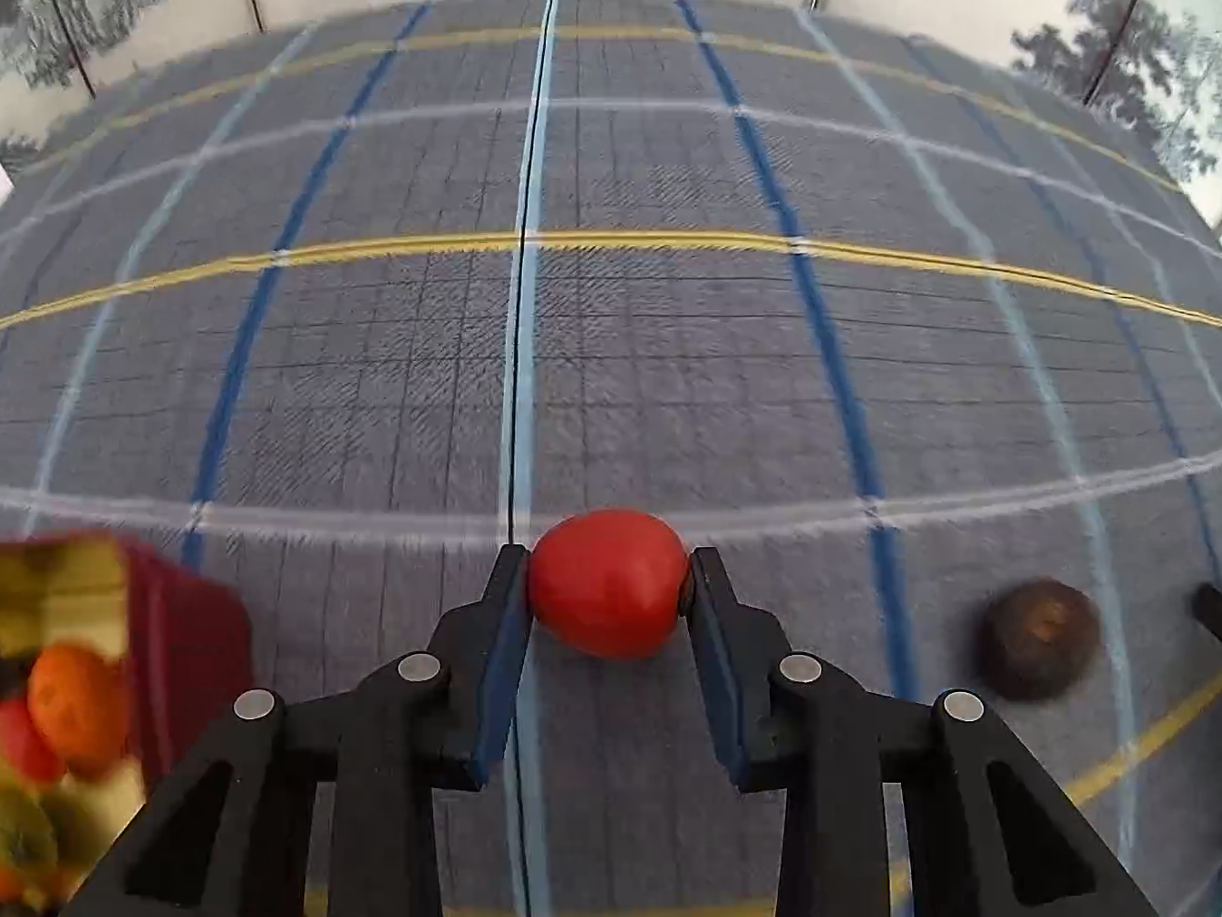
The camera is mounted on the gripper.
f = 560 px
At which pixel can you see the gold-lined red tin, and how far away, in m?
<177, 618>, 0.094 m
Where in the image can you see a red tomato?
<606, 583>
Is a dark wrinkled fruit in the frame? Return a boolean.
True
